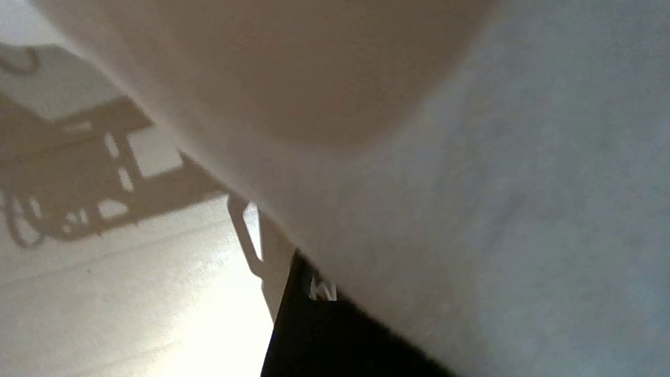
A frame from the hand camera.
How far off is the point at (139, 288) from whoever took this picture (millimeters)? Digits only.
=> 739
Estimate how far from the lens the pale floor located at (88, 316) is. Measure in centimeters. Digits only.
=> 72.9
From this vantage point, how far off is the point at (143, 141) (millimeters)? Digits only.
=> 688
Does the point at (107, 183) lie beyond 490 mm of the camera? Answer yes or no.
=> yes
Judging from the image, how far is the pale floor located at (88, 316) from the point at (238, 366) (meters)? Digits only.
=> 0.288
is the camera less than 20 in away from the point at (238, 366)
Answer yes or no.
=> no
